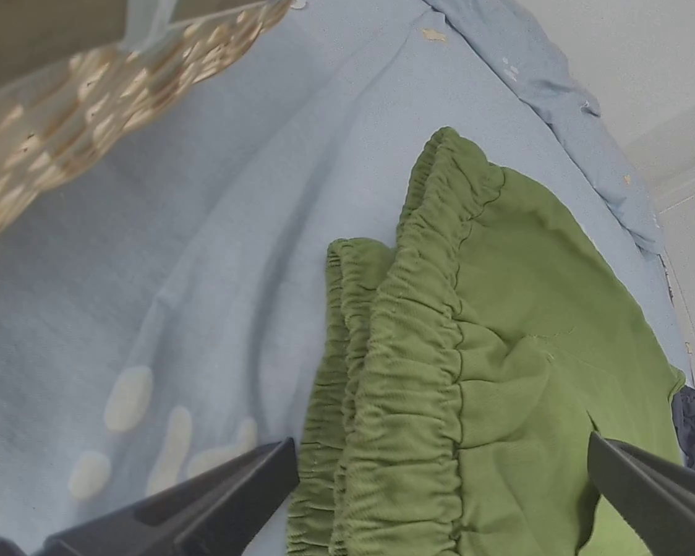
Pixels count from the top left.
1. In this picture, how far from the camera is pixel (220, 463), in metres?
0.08
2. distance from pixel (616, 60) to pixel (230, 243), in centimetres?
170
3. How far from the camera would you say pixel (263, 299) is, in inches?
4
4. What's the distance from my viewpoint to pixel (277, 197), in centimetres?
12
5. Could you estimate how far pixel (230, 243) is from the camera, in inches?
4
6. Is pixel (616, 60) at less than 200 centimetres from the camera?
yes
